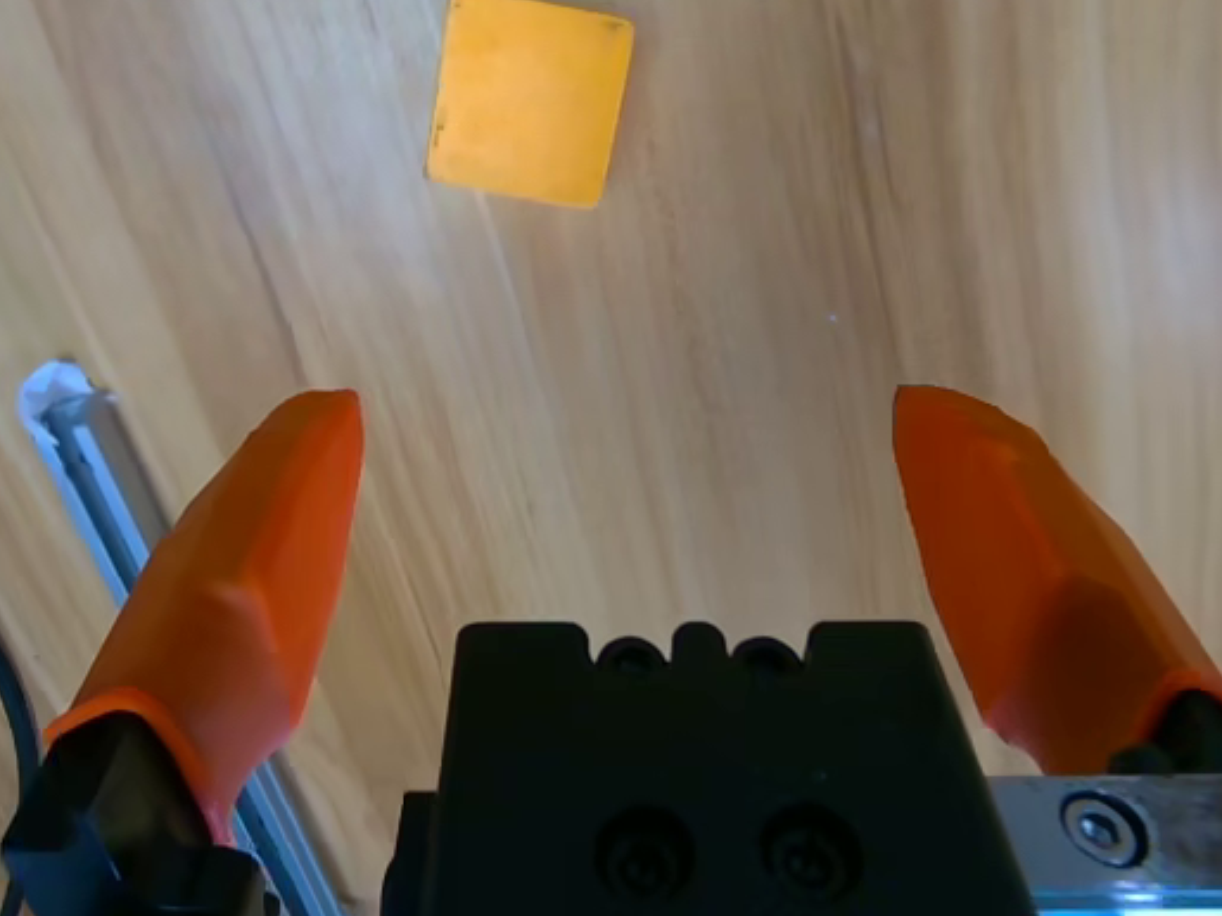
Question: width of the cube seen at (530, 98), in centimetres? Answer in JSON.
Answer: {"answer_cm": 3.8}

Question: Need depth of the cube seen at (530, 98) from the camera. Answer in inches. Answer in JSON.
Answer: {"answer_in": 7.6}

